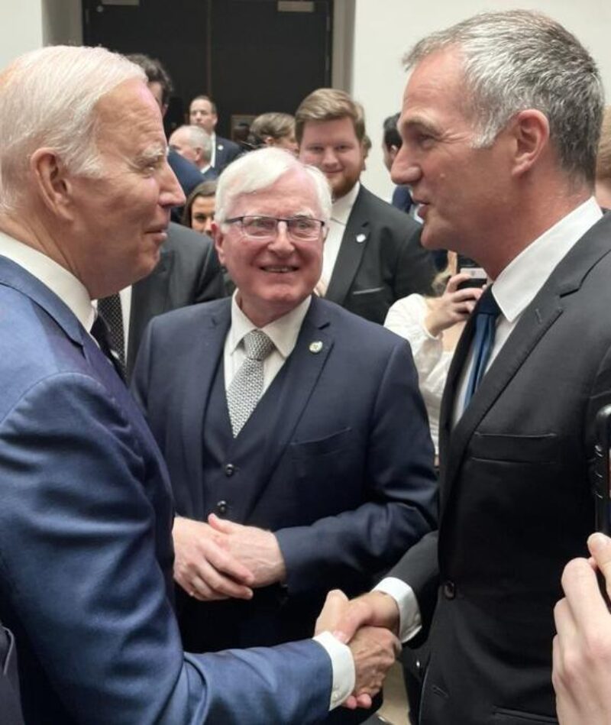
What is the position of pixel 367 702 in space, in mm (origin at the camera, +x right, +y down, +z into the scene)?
(103, 563, 1609)

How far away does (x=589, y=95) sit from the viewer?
62.1 inches

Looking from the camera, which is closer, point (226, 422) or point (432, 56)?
point (432, 56)

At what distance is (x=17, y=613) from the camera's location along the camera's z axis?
113cm

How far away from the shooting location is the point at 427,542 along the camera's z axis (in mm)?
1960

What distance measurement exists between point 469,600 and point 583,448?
0.35 m

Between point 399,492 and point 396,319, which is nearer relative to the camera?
point 399,492

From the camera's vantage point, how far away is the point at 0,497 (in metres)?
1.09

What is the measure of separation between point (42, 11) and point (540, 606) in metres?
7.21

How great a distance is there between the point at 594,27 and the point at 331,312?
6.43m

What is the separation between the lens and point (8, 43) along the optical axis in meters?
7.45

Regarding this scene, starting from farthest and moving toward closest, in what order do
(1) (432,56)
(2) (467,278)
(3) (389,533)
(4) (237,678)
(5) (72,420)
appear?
(2) (467,278), (3) (389,533), (1) (432,56), (4) (237,678), (5) (72,420)

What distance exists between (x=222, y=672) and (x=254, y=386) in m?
0.81

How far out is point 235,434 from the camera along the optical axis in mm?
2016

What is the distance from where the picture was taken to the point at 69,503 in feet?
3.69

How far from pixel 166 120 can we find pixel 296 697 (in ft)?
26.2

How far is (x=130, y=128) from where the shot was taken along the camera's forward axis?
1363 mm

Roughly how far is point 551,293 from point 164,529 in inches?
26.4

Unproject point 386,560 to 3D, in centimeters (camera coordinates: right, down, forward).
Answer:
(16, 40, 199)

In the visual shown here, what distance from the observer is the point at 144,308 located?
310cm

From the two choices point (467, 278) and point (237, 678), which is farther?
point (467, 278)

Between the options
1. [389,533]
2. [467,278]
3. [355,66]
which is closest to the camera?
[389,533]

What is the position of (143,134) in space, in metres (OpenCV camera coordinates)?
(-0.23, -0.32, 1.38)
